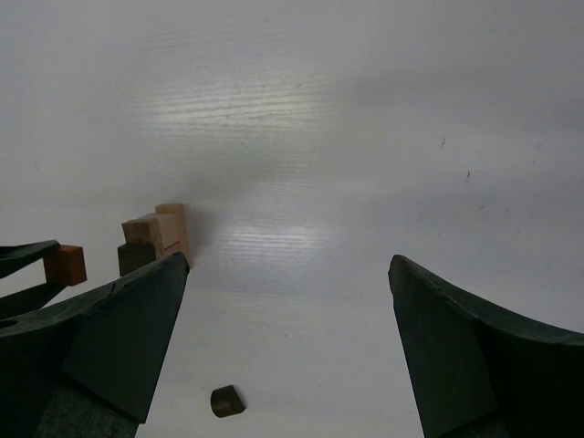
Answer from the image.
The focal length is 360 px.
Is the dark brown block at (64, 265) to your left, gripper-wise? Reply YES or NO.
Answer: YES
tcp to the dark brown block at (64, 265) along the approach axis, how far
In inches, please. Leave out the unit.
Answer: 2.7
